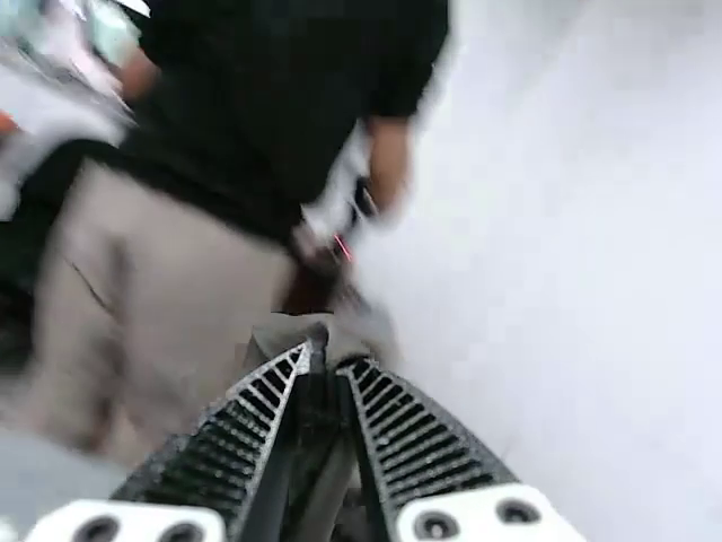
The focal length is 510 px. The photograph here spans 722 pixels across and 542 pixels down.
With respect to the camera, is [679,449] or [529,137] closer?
[679,449]

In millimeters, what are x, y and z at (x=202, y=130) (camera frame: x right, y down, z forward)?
(-188, -176, 663)

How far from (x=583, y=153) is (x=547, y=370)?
514 mm

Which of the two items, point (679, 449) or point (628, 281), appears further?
point (628, 281)

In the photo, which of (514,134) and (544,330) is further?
(514,134)

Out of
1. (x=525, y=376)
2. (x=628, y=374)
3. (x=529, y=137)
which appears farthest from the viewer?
(x=529, y=137)

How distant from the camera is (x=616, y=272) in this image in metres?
1.035

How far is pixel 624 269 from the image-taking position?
40.41 inches

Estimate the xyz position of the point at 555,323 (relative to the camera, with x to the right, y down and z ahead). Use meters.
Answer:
(0.441, 0.119, 1.099)

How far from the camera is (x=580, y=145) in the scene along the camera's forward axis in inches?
47.71

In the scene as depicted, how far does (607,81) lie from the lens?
3.996 ft

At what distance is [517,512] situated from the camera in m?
0.076

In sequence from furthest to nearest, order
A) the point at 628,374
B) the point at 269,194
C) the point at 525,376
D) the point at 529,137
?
the point at 529,137, the point at 525,376, the point at 628,374, the point at 269,194

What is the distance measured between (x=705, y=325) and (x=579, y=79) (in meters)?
0.697

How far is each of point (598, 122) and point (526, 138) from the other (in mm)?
185

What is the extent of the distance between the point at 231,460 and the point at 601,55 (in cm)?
143.7

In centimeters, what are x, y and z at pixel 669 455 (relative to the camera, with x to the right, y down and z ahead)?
(52.7, 30.9, 84.6)

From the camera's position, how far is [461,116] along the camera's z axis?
60.78 inches

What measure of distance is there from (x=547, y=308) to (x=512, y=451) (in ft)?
1.019

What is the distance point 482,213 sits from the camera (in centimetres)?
136.4

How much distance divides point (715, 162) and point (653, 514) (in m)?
0.644

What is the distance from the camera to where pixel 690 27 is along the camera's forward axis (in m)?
1.101

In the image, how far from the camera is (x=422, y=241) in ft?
4.890
